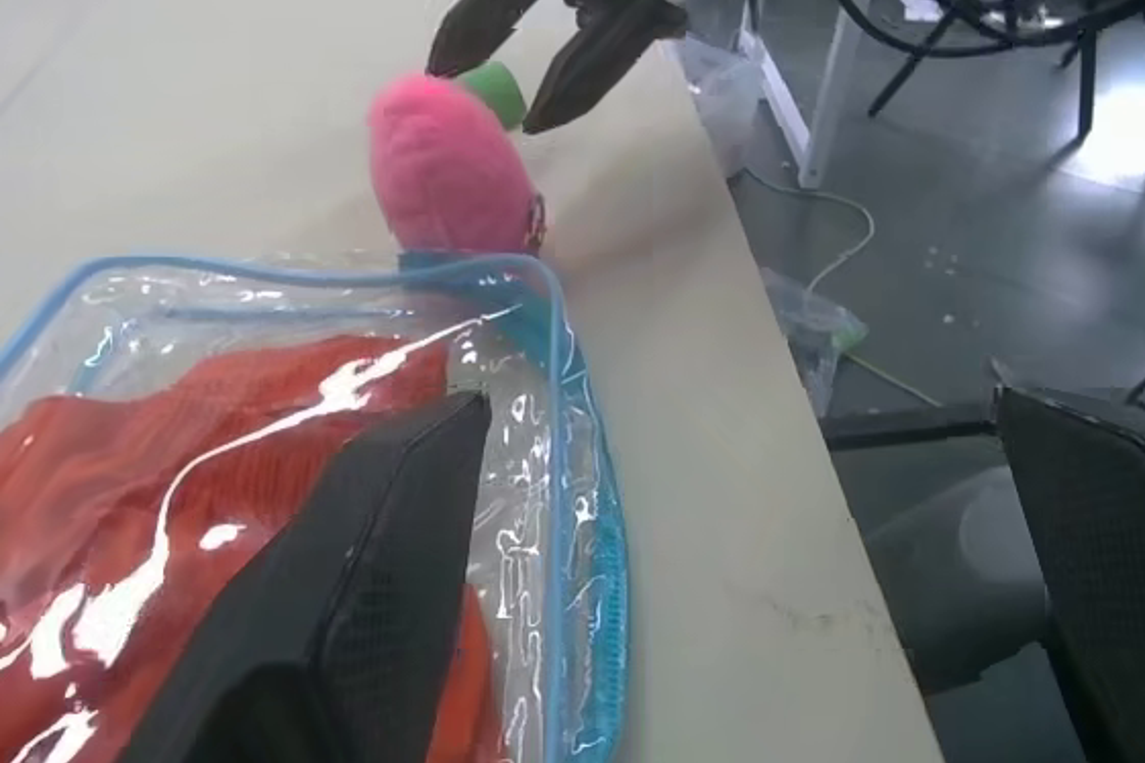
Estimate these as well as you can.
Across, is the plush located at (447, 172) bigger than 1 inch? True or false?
true
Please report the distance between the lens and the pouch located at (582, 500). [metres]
0.28 metres
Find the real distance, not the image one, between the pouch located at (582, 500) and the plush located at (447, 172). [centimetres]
14 centimetres
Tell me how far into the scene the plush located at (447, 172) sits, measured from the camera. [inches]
12 inches
